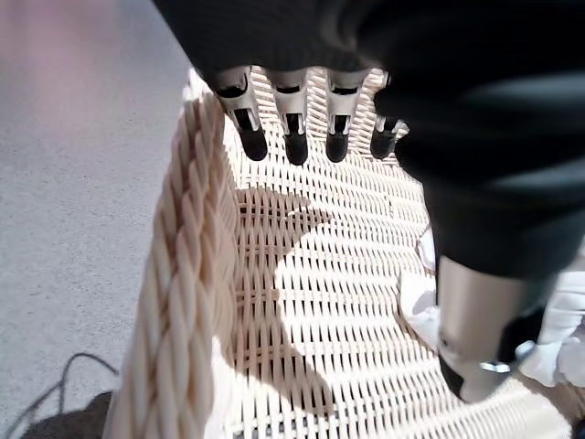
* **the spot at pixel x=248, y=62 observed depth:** 3.1 inches.
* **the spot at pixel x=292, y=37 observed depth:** 2.7 inches.
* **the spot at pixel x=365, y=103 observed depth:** 10.1 inches.
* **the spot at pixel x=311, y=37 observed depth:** 2.7 inches.
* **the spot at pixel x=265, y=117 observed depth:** 9.1 inches.
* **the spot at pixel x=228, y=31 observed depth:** 2.7 inches.
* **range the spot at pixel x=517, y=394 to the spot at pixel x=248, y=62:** 10.5 inches.
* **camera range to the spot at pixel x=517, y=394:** 8.0 inches.
